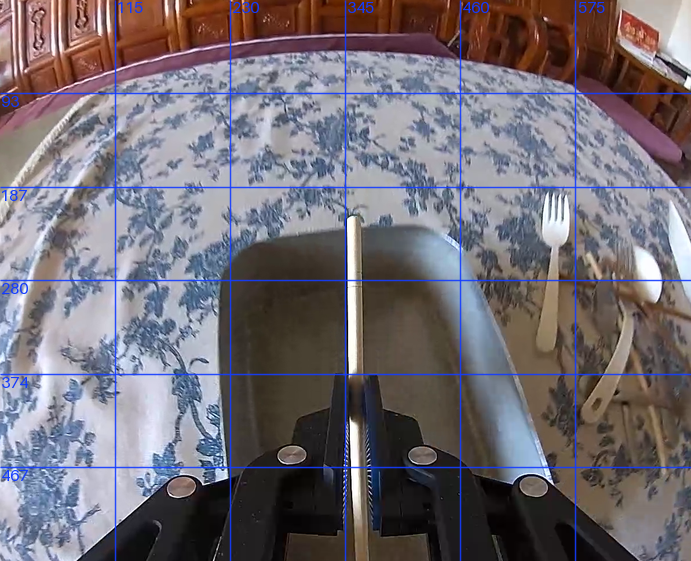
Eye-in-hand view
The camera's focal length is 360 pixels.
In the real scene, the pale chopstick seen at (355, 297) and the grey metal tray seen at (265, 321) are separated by 9.2 cm, point to point.
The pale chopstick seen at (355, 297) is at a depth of 12.9 cm.
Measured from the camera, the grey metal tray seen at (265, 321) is 20.4 cm away.
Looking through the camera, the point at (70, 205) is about 26.7 cm away.
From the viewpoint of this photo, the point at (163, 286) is 22.2 cm away.
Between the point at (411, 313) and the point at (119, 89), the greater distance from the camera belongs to the point at (119, 89).
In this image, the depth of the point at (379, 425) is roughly 9.0 cm.
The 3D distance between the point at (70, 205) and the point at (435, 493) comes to 37.2 cm.
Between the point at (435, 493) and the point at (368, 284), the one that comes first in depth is the point at (435, 493).
